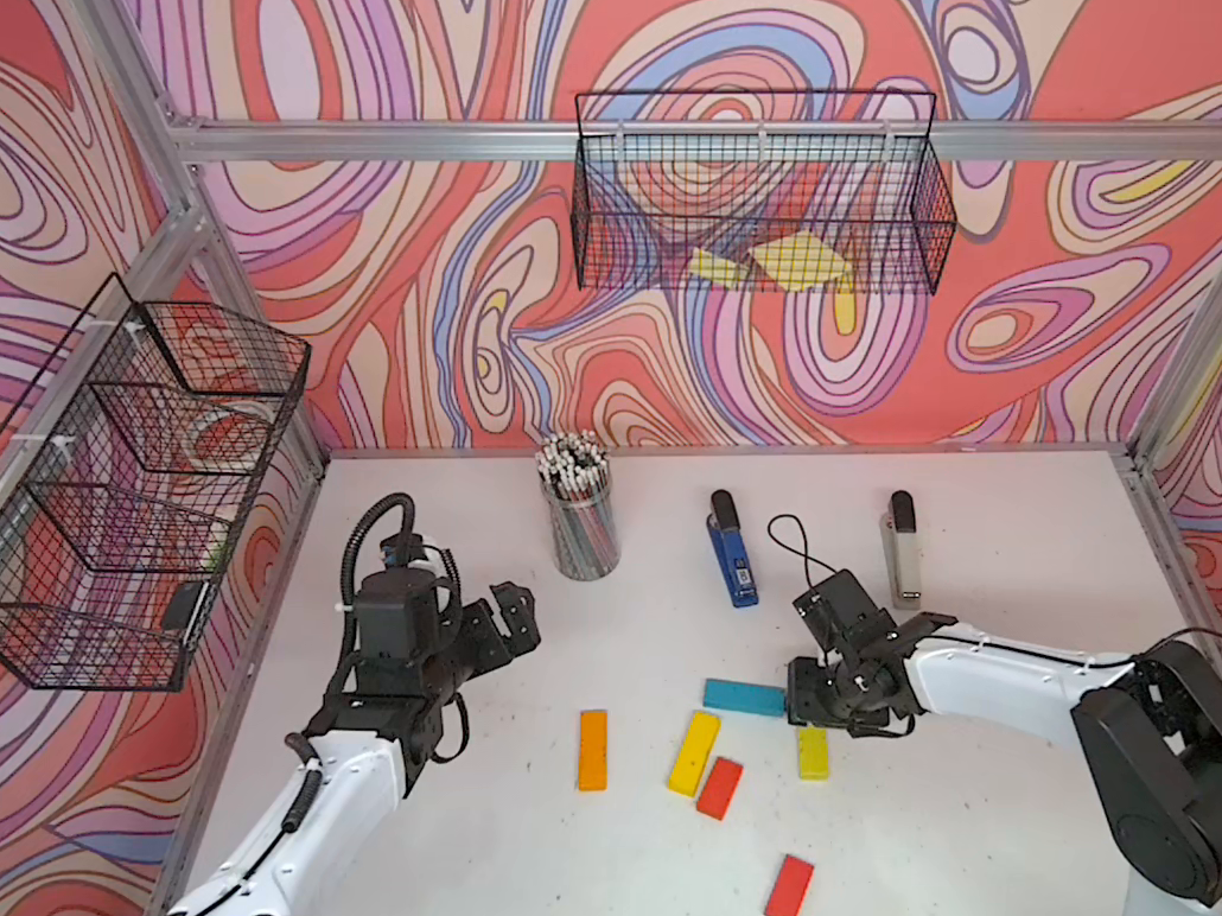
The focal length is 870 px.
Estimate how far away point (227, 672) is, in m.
1.051
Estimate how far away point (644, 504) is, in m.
1.217
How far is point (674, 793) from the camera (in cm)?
91.1
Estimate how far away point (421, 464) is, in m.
1.264
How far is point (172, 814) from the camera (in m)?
0.947
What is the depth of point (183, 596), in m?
0.750
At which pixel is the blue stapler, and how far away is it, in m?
(725, 521), 1.091 m
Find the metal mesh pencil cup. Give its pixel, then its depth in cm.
(576, 469), 95.6 cm
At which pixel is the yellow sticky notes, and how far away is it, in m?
(803, 262), 0.929 m
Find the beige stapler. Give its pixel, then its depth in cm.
(903, 547), 107.8 cm
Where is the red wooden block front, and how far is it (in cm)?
(783, 904), 83.8 cm
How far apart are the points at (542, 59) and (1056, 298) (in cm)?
67.2
